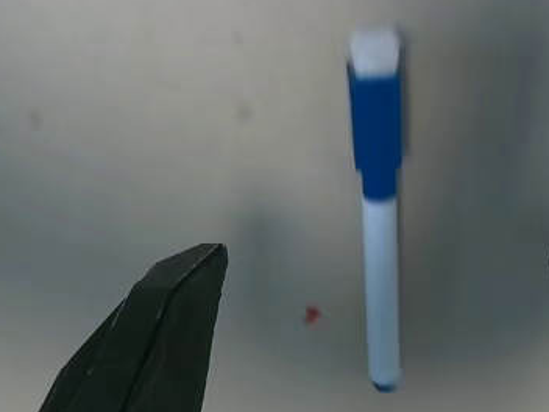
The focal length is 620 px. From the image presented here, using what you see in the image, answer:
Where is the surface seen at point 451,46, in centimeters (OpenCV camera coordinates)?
(4.1, -3.7, 13.9)

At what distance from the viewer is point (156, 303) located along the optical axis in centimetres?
9.7

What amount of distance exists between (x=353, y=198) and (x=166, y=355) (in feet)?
0.265

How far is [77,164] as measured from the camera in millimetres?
158

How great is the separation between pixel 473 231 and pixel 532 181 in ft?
0.067

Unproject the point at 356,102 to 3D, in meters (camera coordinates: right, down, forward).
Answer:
(0.020, -0.025, 0.146)

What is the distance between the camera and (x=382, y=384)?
19.5 cm

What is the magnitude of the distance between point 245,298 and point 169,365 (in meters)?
0.086

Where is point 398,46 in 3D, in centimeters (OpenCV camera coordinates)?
(2.8, -3.6, 13.9)

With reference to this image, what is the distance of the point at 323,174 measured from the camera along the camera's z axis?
6.17 inches

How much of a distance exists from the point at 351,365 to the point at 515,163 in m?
0.081

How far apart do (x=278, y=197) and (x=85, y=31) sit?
6.0cm

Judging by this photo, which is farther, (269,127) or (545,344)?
(545,344)

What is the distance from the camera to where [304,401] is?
0.200 meters

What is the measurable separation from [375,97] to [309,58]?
18mm

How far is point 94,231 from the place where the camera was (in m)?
0.168

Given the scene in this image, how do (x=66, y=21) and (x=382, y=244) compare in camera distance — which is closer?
(x=66, y=21)

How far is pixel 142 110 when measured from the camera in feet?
0.490

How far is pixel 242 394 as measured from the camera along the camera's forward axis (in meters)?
0.198

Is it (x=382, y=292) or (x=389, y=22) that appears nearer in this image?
(x=389, y=22)

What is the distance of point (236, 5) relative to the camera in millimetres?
136
